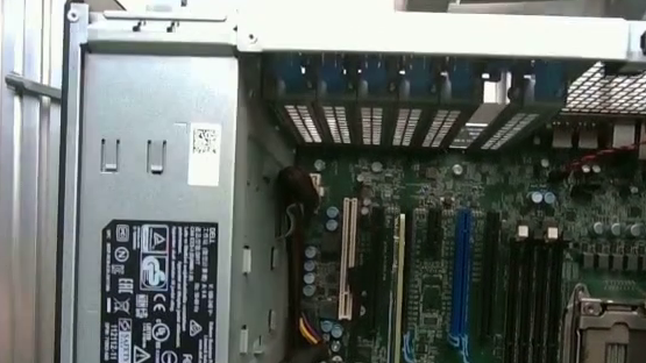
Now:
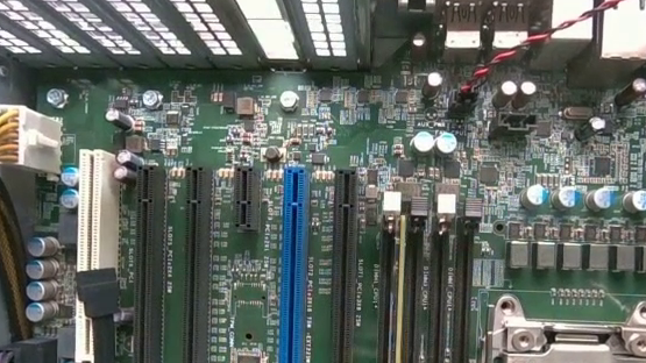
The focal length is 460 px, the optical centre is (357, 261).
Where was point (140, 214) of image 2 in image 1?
[373, 235]
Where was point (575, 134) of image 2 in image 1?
[619, 193]
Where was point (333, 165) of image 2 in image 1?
[482, 208]
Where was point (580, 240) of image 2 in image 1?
[621, 252]
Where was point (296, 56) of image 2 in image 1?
[466, 147]
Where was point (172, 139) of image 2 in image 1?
[388, 190]
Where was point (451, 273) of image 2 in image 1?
[549, 271]
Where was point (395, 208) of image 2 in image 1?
[524, 235]
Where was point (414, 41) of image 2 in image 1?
[534, 141]
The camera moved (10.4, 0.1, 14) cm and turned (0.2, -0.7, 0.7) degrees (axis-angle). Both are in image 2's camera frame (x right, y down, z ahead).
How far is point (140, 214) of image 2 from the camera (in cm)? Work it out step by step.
In image 1: (373, 235)
Lens distortion: small
Corrected for the turn = (373, 235) rotated by (-0.2, 0.7, -0.7) degrees = (378, 236)
Parallax in x = 378 - 140 = 238 px
Pixels from centre = 378 - 357 = 21 px
Depth = (focal length * move right - pixels from centre * move ahead) / parallax = (460 * 10.4 - 21 * 14) / 238 = (4784 - 294) / 238 = 4490 / 238 = 18.9 cm
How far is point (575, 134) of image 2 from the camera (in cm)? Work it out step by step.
In image 1: (619, 193)
Lens distortion: small
Corrected for the turn = (619, 193) rotated by (-0.2, 0.7, -0.7) degrees = (626, 191)
Parallax in y = 191 - 134 = 57 px
Pixels from centre = 191 - 261 = -70 px
Depth = (focal length * move down - pixels from centre * move ahead) / parallax = (460 * 0.1 - (-70) * 14) / 57 = (46 - (-980)) / 57 = 1026 / 57 = 18.0 cm
